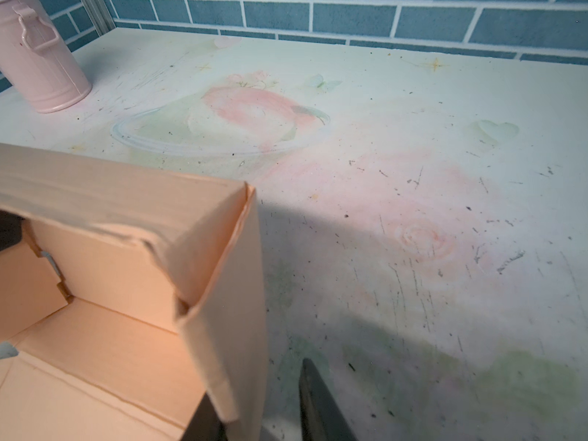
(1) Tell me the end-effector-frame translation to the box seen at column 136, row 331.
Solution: 3.4 in to the left, 1.8 in down and 2.3 in forward
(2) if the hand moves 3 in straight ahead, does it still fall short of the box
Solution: no
